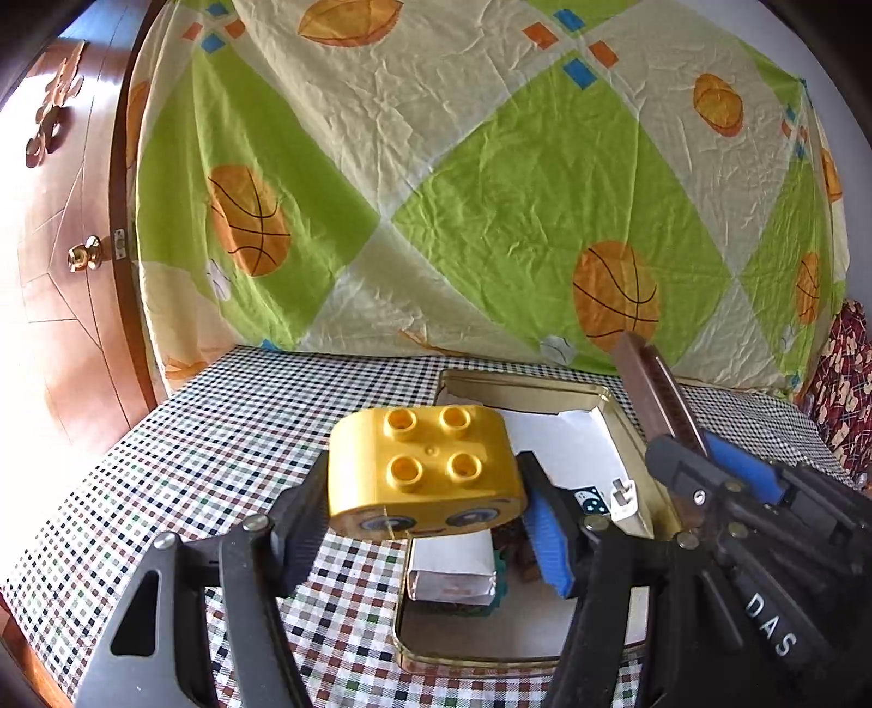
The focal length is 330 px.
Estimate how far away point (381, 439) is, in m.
0.091
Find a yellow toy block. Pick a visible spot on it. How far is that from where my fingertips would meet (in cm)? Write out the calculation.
Where the fingertips would meet: at (425, 458), depth ≈ 13.1 cm
Yellow toy block: at (425, 468), depth ≈ 8.6 cm
Ahead = object depth - fingertip depth = 8.6 - 13.1 = -4.5 cm
Right of the fingertips ≈ 0.0 cm
Down from the fingertips ≈ -0.9 cm
Straight-line distance = √(ahead² + right² + down²) = √((-4.5)² + 0.0² + (-0.9)²) = 4.6 cm
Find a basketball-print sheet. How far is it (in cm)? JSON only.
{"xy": [491, 190], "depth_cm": 34.8}
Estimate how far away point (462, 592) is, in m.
0.132
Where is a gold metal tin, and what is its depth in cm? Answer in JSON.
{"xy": [635, 452], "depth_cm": 26.3}
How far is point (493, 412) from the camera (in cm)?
10.3
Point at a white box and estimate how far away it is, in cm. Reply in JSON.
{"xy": [453, 569], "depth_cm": 13.3}
